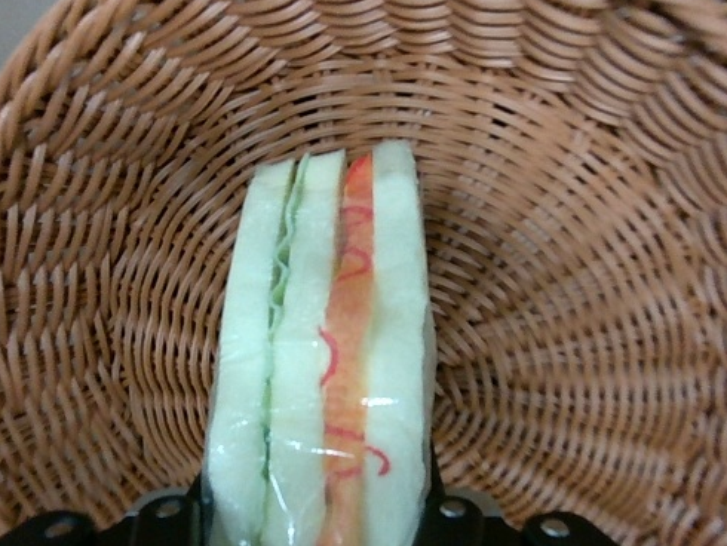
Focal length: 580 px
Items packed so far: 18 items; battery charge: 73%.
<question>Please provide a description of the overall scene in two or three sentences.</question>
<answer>A sandwich in clear wrapping, with pale bread, a thin green layer and an orange-red filling, is seen upright in the lower middle of the view. Behind it is a brown woven wicker basket that fills most of the background. Dark gripper parts with metal screws are visible along the bottom edge.</answer>
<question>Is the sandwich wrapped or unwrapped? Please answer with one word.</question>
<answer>Wrapped</answer>
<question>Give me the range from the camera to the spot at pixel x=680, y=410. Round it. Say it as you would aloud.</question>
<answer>twenty centimetres</answer>
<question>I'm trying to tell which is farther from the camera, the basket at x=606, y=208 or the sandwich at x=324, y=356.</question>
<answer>the basket</answer>
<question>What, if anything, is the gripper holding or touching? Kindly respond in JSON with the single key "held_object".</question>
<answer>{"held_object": "sandwich"}</answer>
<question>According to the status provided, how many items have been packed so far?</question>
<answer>A total of 18 items have been packed so far.</answer>
